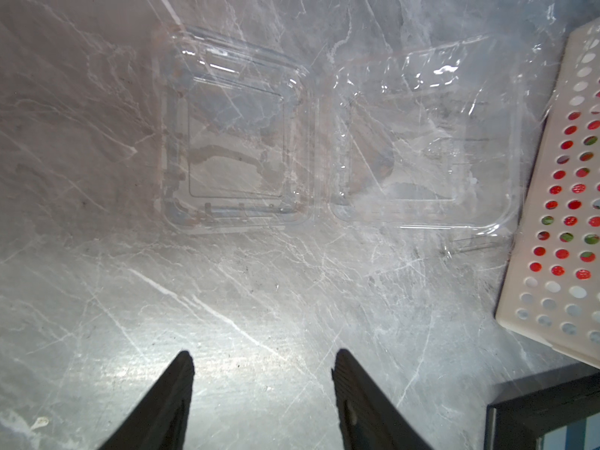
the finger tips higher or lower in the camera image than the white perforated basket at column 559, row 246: lower
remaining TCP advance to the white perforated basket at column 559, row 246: 13.3 cm
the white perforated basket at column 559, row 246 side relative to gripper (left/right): right
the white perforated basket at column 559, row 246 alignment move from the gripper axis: 26.7 cm to the right / 3.5 cm down
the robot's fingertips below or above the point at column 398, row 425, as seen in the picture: above
